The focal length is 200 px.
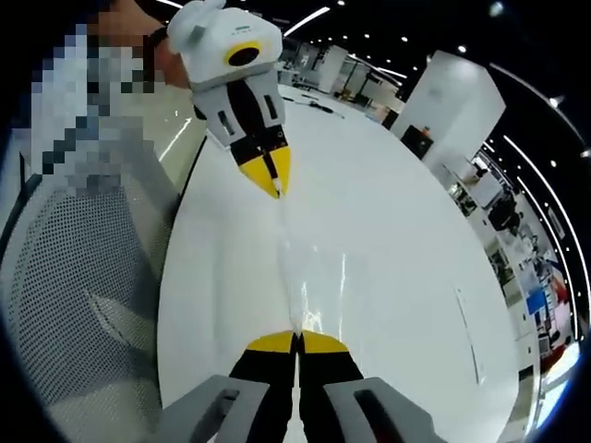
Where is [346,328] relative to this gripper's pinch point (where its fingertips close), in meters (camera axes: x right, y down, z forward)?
(0.052, 0.064, 0.095)

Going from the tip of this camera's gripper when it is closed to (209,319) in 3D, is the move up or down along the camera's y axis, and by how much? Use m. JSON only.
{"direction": "down", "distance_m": 0.035}

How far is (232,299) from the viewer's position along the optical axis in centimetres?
20.1

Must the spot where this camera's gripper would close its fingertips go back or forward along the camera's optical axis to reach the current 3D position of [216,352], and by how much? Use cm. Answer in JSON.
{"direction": "forward", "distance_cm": 3.2}

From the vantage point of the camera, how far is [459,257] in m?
0.455

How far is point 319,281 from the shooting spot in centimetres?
25.4

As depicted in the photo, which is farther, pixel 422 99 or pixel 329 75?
pixel 329 75

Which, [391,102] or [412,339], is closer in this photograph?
[412,339]

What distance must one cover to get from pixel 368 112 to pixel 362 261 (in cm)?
567.5

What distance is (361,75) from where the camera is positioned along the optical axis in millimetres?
3704

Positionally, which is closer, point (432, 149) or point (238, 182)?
point (238, 182)

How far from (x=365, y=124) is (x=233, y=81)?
3.922 feet

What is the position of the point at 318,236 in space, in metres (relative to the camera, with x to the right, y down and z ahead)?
(0.033, 0.004, 0.303)

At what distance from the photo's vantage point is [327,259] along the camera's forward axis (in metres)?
0.281

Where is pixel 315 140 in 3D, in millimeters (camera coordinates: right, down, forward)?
(56, -289, 549)

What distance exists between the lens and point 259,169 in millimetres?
168

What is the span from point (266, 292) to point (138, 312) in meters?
0.156

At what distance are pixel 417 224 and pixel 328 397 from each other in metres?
0.522

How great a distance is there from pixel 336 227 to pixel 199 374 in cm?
29.4

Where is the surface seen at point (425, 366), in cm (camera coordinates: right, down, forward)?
(20.8, 21.5, 20.9)

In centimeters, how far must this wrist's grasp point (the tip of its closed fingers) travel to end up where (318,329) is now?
10.2

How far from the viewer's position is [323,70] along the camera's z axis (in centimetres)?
366.4

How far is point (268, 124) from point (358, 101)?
5.795 metres

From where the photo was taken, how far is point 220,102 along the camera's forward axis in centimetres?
13.4

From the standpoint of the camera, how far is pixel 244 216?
27.9 cm

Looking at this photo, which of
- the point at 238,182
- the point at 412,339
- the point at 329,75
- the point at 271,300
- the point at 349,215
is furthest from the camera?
the point at 329,75

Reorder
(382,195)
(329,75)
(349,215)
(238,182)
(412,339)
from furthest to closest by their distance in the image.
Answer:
(329,75), (382,195), (349,215), (238,182), (412,339)
